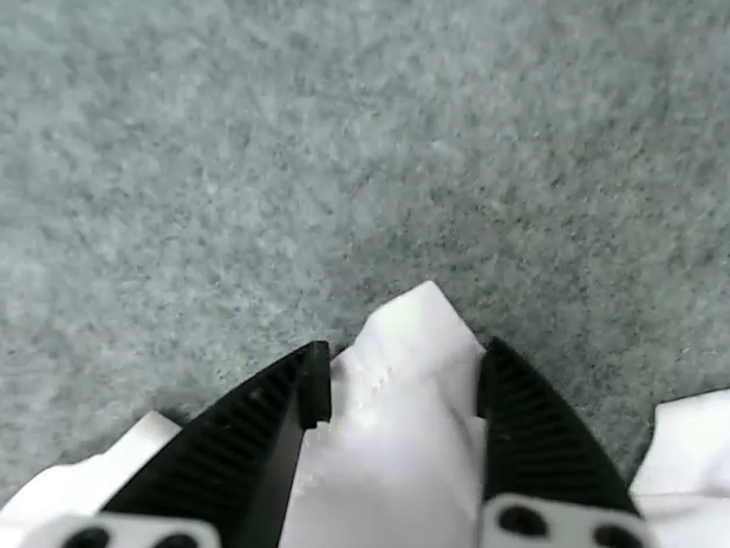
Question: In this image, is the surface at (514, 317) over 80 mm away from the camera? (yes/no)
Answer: Yes

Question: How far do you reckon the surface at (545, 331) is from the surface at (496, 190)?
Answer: Approximately 40 mm

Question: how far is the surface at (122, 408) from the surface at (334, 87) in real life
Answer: Approximately 93 mm

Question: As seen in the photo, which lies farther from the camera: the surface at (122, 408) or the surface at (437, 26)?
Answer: The surface at (122, 408)

